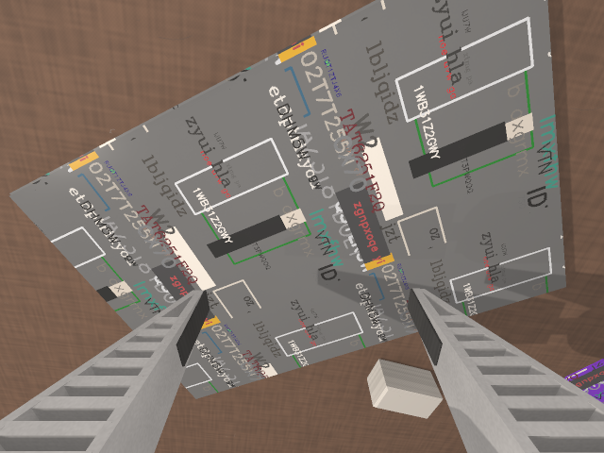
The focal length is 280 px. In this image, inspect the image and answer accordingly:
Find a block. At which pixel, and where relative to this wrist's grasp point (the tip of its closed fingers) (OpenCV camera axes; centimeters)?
[403, 389], offset (5.9, 7.0, 6.0)

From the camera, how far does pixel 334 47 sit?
0.106m

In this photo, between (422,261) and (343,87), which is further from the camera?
(422,261)

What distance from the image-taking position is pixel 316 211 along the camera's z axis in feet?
0.441

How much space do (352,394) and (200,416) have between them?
0.117 metres

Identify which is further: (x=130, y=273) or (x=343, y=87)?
(x=130, y=273)

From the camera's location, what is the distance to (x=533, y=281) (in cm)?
15.0

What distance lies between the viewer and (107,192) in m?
0.131

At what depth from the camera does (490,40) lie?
10.5 centimetres

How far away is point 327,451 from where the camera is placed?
235 millimetres

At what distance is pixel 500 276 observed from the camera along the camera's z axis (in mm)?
149

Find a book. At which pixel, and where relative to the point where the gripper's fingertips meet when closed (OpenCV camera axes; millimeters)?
[329,189], offset (10, -45, 19)

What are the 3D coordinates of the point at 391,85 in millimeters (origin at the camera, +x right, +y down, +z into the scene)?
(35, -55, 112)

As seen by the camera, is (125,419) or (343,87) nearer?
(125,419)

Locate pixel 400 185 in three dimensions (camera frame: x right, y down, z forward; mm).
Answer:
(45, -19, 129)

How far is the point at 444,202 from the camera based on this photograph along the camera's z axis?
0.132m

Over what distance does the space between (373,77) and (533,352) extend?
0.660 ft

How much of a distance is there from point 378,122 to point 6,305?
0.774 ft

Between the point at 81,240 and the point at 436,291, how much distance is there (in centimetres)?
18.5
